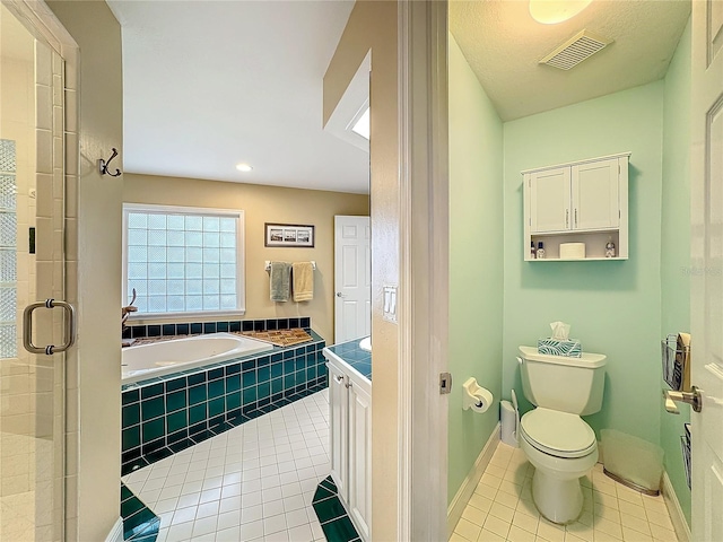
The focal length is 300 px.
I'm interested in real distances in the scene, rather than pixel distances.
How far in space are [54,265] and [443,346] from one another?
4.29 ft

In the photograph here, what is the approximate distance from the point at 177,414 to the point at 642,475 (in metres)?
3.01

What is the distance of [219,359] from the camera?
264cm

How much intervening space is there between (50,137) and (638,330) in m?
2.97

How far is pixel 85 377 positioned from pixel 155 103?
1.72m

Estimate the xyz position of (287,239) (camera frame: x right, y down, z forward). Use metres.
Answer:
(-0.99, -0.41, 4.02)

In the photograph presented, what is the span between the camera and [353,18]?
50.2 inches

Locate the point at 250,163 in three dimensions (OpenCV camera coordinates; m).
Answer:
(-1.14, -1.11, 3.10)

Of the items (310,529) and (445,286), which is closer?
(445,286)

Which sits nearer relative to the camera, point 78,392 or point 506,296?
point 78,392

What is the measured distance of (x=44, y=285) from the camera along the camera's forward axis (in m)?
1.01

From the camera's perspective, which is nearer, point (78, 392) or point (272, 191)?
point (78, 392)

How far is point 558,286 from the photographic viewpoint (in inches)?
81.7

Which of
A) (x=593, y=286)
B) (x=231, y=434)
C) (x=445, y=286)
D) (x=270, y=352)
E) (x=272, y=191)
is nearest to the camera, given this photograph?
(x=445, y=286)

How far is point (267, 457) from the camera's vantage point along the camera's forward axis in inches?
79.7

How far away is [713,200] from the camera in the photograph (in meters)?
0.63

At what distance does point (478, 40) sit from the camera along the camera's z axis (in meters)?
1.41

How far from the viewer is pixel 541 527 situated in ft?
4.79

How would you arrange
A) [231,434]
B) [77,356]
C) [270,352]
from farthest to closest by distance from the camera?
[270,352], [231,434], [77,356]

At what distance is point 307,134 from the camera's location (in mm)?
2453

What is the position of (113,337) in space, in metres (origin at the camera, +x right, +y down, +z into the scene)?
(-1.11, 0.30, 1.35)

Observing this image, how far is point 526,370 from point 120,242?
2.40m

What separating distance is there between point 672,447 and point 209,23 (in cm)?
302
